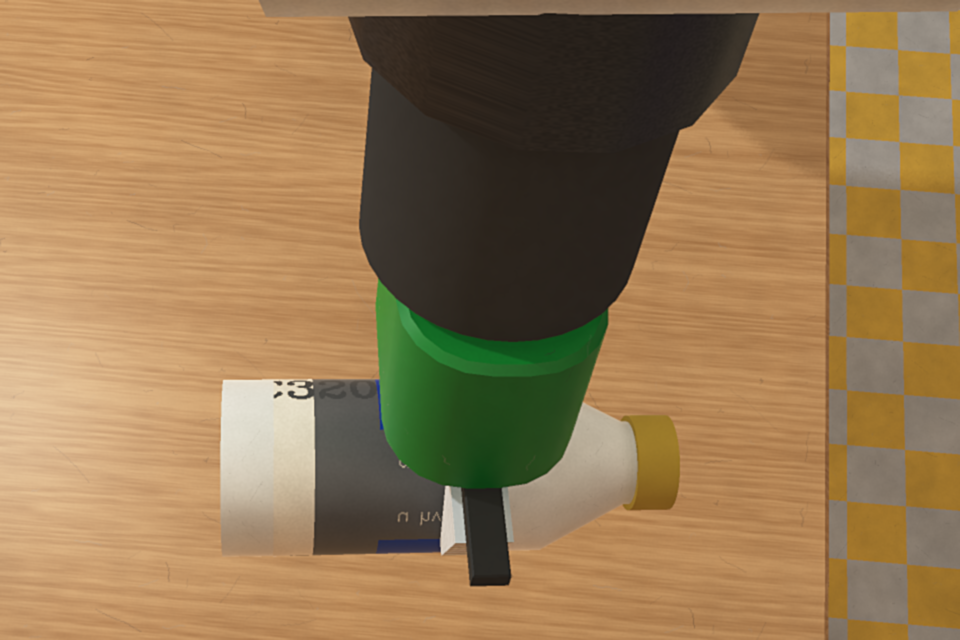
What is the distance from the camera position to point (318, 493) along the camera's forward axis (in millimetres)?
406

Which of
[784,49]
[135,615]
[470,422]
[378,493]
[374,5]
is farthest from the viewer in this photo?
[784,49]

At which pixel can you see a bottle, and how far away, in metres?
[365, 500], 0.408 metres

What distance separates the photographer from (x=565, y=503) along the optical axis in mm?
421

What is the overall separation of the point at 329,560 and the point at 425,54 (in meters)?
0.33

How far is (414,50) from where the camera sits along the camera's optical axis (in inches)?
10.21

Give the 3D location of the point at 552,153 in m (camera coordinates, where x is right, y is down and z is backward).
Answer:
(0.014, -0.033, -0.276)

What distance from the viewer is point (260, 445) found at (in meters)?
0.40

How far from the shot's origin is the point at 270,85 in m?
0.62

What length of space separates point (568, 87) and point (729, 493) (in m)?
0.33

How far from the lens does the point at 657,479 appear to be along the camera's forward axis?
1.421 ft

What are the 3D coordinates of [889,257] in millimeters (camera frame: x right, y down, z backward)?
(411, -63, -1414)

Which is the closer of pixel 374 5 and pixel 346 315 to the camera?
pixel 374 5

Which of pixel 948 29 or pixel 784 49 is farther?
pixel 948 29

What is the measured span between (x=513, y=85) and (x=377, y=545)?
7.95 inches

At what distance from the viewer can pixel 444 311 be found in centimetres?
32.2

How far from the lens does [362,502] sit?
408mm

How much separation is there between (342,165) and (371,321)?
0.07 metres
